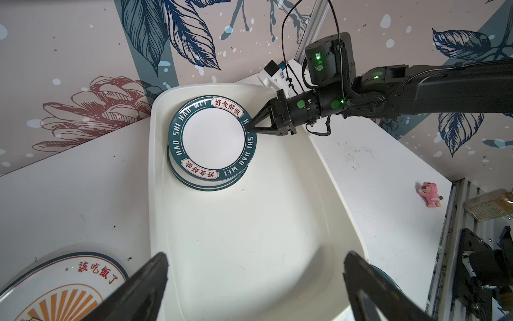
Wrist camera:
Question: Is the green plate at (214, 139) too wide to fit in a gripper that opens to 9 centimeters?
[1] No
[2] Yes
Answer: [2]

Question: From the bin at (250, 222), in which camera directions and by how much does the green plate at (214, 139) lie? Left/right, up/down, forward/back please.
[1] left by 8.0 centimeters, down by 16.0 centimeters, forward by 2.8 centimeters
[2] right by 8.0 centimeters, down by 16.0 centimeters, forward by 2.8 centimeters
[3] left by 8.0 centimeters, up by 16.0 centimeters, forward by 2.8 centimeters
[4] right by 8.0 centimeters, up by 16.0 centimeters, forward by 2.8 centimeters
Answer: [3]

